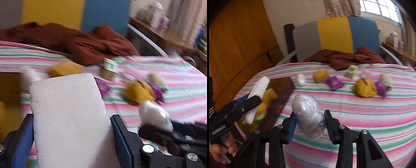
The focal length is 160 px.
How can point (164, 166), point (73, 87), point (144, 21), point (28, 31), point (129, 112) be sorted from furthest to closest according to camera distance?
point (144, 21) > point (28, 31) > point (129, 112) > point (73, 87) > point (164, 166)

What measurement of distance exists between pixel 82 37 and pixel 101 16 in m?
0.627

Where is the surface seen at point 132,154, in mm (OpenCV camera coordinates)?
(17, 38, 80)

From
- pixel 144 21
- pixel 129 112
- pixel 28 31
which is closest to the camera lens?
pixel 129 112

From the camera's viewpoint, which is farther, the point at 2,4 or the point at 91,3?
the point at 91,3

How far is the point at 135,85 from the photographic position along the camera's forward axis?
378 mm

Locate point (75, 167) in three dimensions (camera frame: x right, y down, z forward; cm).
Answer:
(-1.6, 5.4, 9.1)

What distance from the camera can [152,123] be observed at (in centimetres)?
17.1

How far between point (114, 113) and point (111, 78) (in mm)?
129

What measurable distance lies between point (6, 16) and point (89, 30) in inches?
21.86

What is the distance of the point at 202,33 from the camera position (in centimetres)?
182.3

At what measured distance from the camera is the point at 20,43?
1.435 feet

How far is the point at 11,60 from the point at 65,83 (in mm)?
328

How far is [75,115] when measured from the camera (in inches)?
4.42

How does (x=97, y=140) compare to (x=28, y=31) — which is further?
(x=28, y=31)

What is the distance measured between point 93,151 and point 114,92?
1.002 feet

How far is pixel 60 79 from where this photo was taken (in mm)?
130

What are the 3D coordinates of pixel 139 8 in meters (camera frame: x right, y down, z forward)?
(0.399, -0.751, 1.460)

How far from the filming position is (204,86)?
2.249 ft

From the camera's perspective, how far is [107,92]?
375mm

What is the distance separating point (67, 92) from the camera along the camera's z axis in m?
0.123

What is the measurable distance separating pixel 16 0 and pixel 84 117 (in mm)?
965
